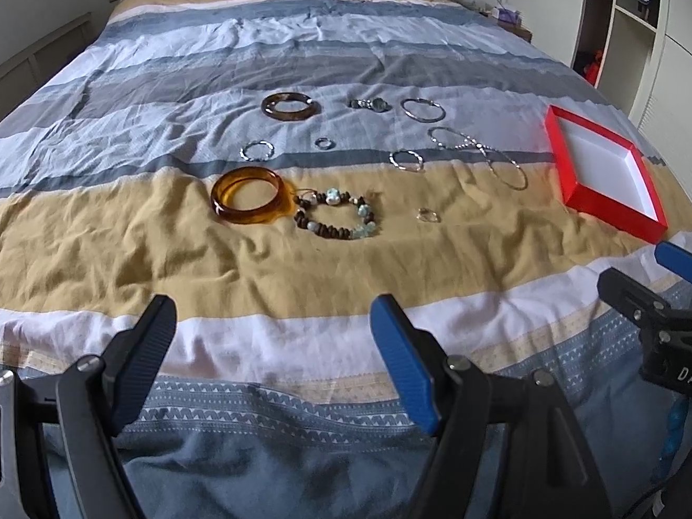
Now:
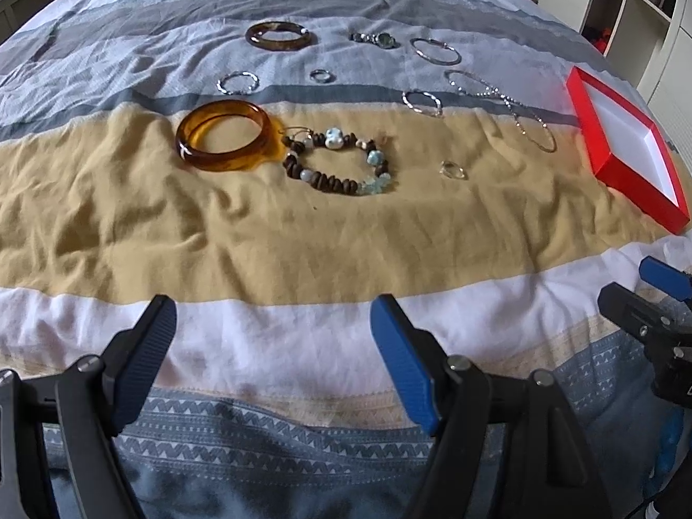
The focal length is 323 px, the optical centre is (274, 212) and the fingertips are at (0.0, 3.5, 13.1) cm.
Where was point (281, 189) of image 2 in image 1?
[293, 237]
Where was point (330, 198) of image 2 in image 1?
[328, 242]
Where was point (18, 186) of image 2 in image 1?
[74, 231]
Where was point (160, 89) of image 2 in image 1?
[193, 155]
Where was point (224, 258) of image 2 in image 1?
[252, 287]
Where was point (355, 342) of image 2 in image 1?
[347, 342]
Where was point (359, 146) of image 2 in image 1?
[352, 201]
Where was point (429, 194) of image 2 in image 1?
[406, 235]
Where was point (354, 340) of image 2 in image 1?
[346, 341]
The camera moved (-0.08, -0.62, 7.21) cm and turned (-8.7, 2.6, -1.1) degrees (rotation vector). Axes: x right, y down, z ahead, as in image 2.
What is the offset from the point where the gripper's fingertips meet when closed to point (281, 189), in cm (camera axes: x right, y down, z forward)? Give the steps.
In image 1: (293, 237)
Lens distortion: small
Corrected for the turn = (293, 237) rotated by (8.7, -2.6, 1.1) degrees = (278, 188)
Disparity in x = 278 - 281 = -3 px, too small to triangulate
Depth ≈ 20.3 cm
Right of the camera = (x - centre x) · depth / focal length = (281 - 274) · 20.3 / 323 = 0.4 cm
Down from the camera = (y - centre y) · depth / focal length = (189 - 212) · 20.3 / 323 = -1.4 cm
From the fingertips = (right, down, depth) - fingertips = (0.4, -1.4, 20.3) - (0.0, 3.5, 13.1) = (0.4, -4.9, 7.2) cm
Would closing now pinch that exact spot? no
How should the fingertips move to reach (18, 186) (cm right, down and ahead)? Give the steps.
In image 1: (74, 231)
Lens distortion: too large to triangulate
Depth ≈ 22.7 cm
Right of the camera ≈ -23.6 cm
Down from the camera ≈ -2.3 cm
From the fingertips = (right, down, depth) - fingertips = (-23.6, -2.3, 22.7) - (0.0, 3.5, 13.1) = (-23.6, -5.8, 9.6) cm
Would closing now pinch that exact spot? no
